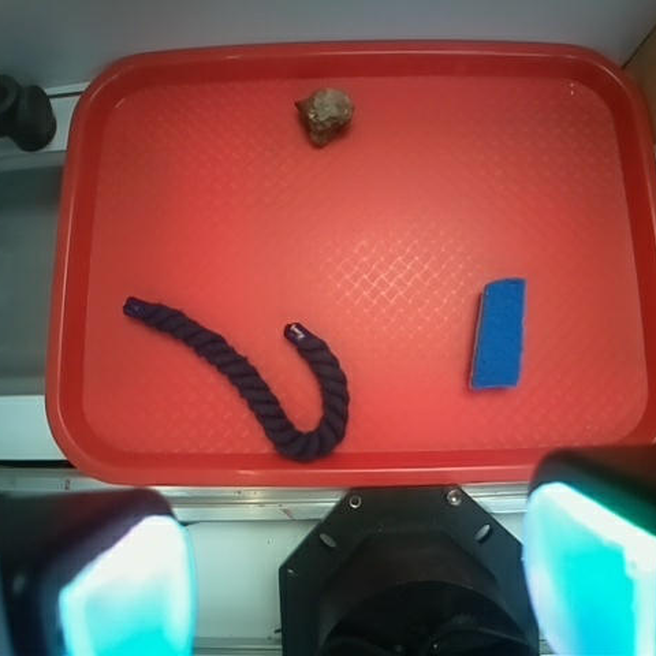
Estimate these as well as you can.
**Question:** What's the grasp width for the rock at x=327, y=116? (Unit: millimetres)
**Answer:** Roughly 36 mm.

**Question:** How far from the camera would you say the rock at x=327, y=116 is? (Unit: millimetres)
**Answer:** Roughly 292 mm.

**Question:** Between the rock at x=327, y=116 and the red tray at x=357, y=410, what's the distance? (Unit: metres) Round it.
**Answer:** Roughly 0.19 m.

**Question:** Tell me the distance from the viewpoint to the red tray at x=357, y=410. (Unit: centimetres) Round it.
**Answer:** Roughly 29 cm.

